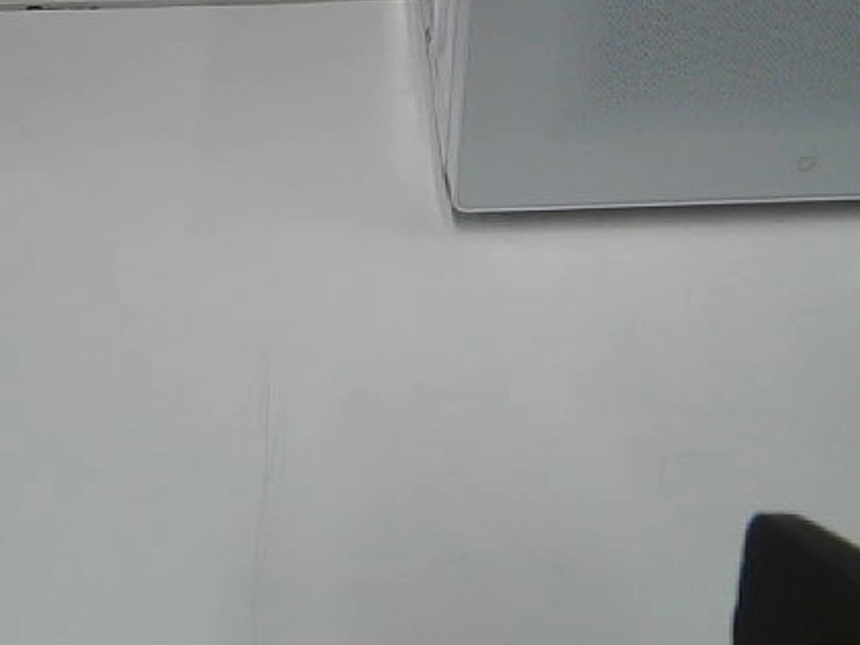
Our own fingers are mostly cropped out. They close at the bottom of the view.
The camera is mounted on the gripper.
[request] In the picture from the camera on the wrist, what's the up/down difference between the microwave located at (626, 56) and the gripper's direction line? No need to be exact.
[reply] Up 4cm.
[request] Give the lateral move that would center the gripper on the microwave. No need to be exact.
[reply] Right 13cm.
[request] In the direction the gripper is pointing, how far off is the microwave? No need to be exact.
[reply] Approximately 35cm.
